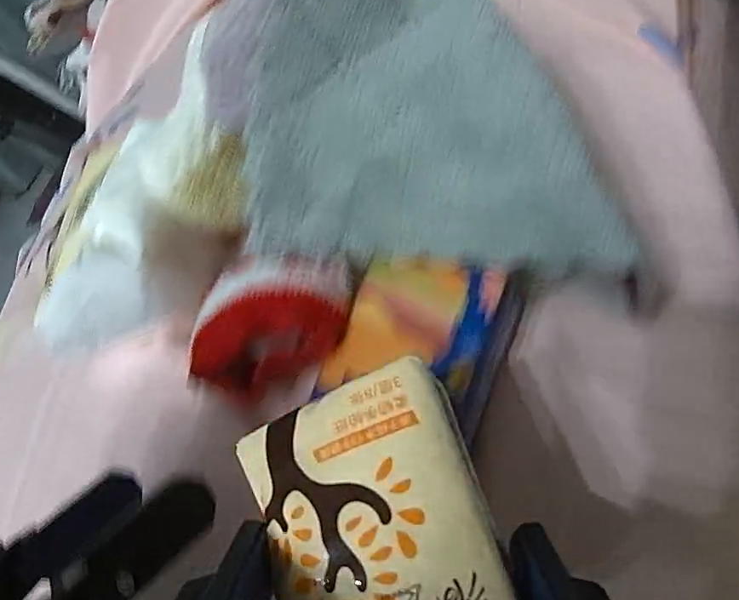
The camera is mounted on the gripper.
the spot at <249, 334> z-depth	17 cm
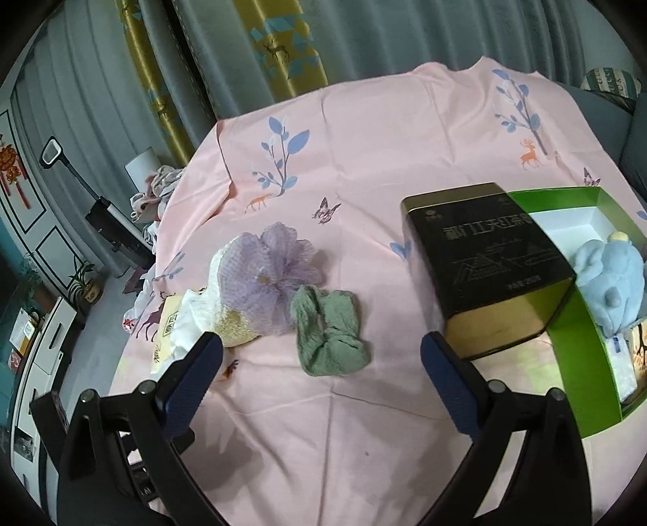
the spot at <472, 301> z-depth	14 cm
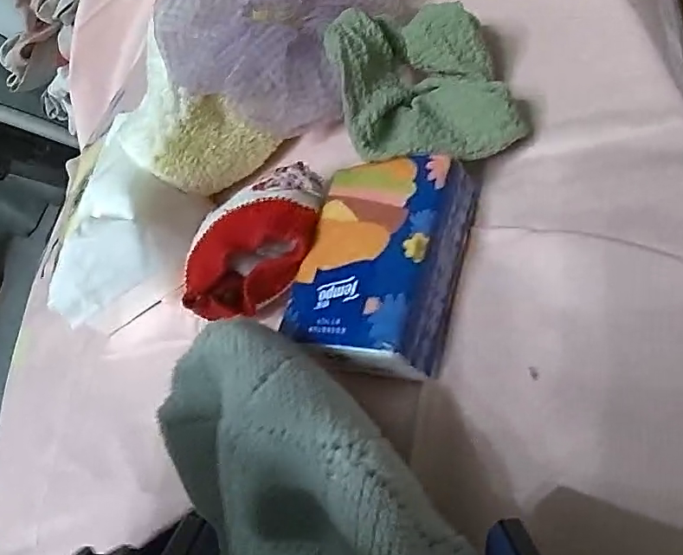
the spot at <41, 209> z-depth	191 cm
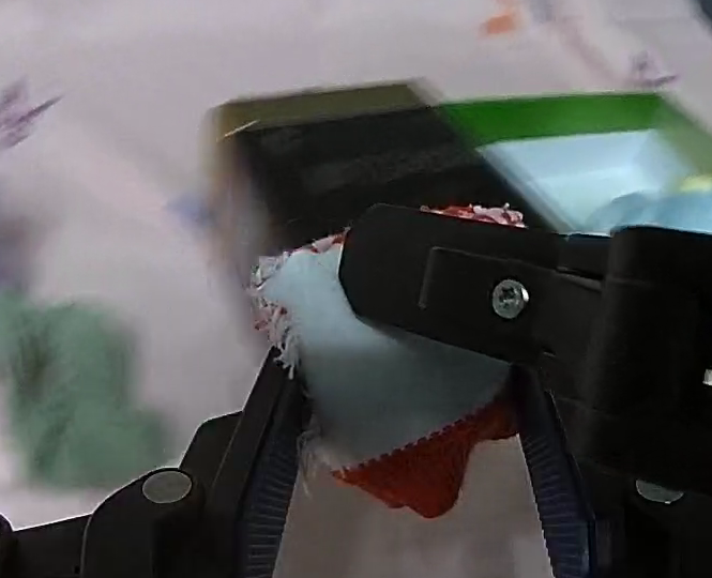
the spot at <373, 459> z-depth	11 cm
